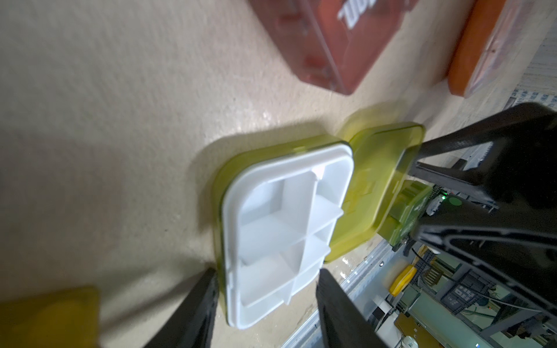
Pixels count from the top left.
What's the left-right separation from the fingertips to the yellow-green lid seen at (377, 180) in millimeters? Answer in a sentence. The lateral shift required before the jaws line up with the yellow-green lid seen at (377, 180) is 77mm right.
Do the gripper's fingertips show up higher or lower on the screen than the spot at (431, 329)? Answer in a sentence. In the photo, the gripper's fingertips appear higher than the spot at (431, 329).
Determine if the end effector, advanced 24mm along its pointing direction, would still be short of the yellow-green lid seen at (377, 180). yes
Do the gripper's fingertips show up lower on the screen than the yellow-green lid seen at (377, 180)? Yes.
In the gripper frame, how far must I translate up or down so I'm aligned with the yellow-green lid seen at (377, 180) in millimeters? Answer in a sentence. The gripper-frame vertical offset from the gripper line to the yellow-green lid seen at (377, 180) comes out to 19mm up.
